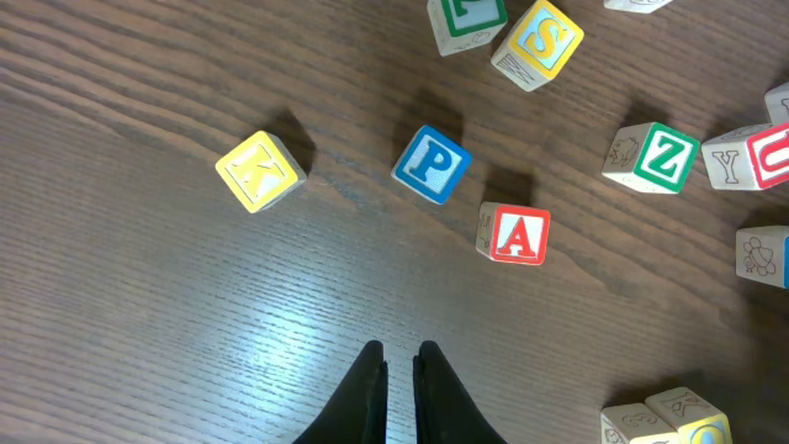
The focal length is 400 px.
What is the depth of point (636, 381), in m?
0.255
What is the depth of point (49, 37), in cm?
21.0
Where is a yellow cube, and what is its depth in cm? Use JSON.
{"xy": [261, 173], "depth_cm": 19.5}
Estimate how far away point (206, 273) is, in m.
0.228
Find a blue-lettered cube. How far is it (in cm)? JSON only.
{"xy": [434, 162], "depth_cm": 20.1}
